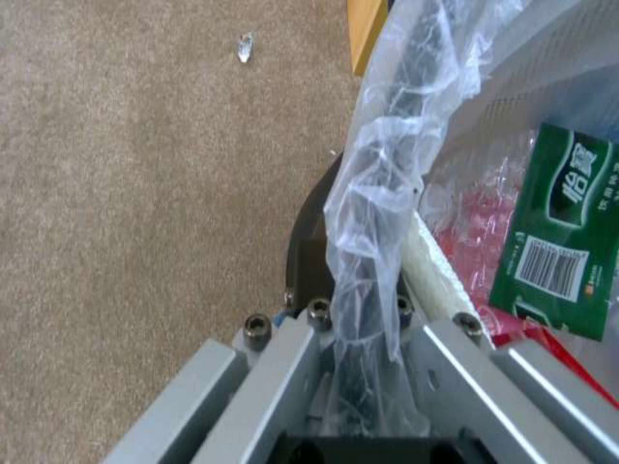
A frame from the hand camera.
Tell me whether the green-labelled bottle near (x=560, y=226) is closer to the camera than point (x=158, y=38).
yes
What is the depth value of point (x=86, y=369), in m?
about 0.324 meters
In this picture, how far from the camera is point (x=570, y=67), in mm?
about 152 millimeters
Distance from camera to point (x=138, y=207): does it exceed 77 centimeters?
no
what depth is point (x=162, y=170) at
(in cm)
about 38.8 centimeters
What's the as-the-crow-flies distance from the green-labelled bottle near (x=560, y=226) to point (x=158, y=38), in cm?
about 47.7 centimeters
